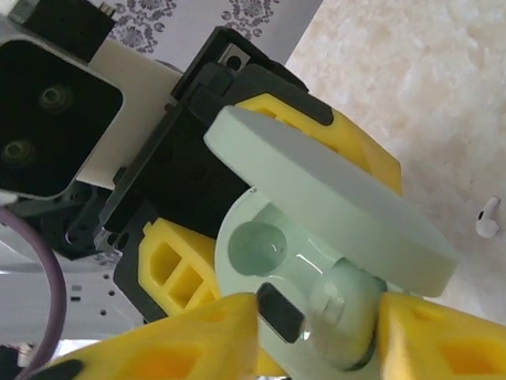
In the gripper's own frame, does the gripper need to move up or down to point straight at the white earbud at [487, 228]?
Down.

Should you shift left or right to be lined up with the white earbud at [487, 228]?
Right.

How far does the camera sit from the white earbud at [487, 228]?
33.7 cm.

